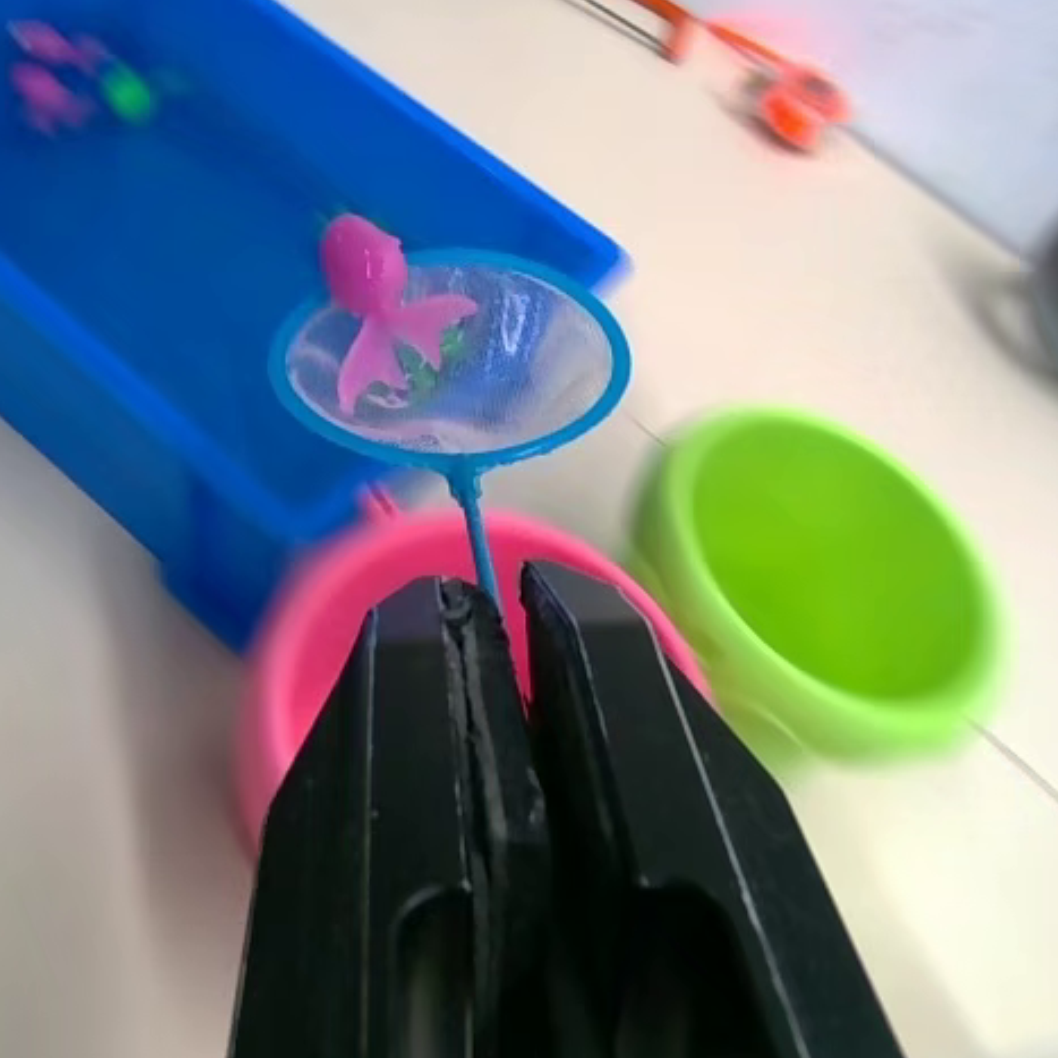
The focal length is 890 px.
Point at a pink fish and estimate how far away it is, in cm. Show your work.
Pixel: (55, 107)
Edge pixels: (12, 75), (79, 127)
Size in pixels = √((79 − 12)² + (127 − 75)²) = 85 px
Physical size ≈ 3.6 cm
Depth = focal length × physical size / size in pixels = 890 × 3.6 / 85 = 37.7 cm
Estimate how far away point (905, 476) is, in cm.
28.3
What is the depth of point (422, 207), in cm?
37.2
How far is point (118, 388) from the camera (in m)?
0.23
